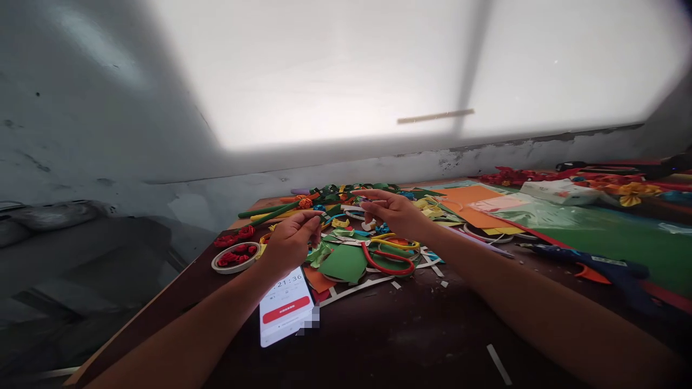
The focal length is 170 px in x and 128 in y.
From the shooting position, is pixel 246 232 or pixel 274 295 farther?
pixel 246 232

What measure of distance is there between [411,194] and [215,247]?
0.525m

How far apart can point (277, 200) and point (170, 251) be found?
741mm

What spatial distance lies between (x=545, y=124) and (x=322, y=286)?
1127 mm

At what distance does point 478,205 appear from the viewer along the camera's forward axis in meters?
0.467

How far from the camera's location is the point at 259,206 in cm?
64.6

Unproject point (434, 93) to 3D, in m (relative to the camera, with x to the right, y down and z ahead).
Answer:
(0.299, -0.465, 0.595)

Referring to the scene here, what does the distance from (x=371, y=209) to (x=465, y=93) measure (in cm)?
70.6

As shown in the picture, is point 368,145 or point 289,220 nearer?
point 289,220

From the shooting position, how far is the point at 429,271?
28.5 cm

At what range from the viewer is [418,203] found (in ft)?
1.473

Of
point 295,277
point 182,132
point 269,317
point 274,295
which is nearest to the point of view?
point 269,317

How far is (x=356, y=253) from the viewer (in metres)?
0.332

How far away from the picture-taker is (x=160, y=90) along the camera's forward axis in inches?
20.09

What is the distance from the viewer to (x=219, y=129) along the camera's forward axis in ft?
1.948

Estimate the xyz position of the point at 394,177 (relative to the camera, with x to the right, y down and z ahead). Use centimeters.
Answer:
(21.4, -10.0, 78.9)

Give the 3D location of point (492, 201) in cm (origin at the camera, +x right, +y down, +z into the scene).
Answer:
(41.0, 3.1, 48.5)

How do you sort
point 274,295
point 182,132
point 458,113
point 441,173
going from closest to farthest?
point 274,295 → point 182,132 → point 458,113 → point 441,173

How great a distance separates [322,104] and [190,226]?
0.941m

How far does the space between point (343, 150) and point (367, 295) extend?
61.1cm

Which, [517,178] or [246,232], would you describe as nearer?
[246,232]

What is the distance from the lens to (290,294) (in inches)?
10.08

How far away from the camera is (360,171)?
750mm
